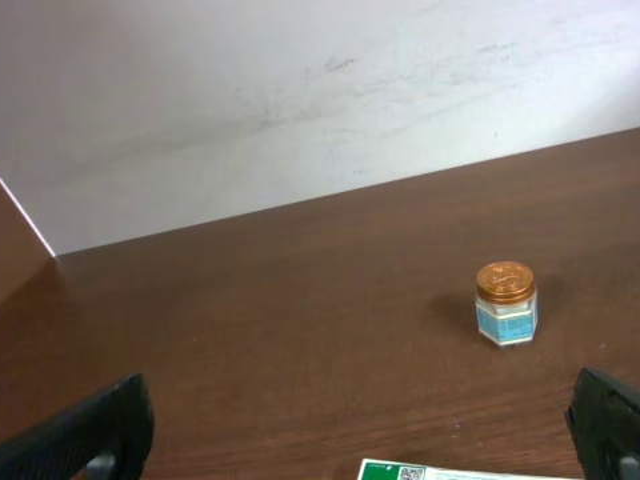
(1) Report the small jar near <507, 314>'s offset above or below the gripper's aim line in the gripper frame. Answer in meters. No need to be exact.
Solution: Down: 0.11 m
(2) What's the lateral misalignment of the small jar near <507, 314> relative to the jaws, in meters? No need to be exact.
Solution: Right: 0.10 m
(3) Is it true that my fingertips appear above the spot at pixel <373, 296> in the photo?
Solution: No
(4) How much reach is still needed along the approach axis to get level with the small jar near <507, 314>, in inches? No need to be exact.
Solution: 7 in
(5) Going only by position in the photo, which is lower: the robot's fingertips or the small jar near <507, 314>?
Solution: The robot's fingertips
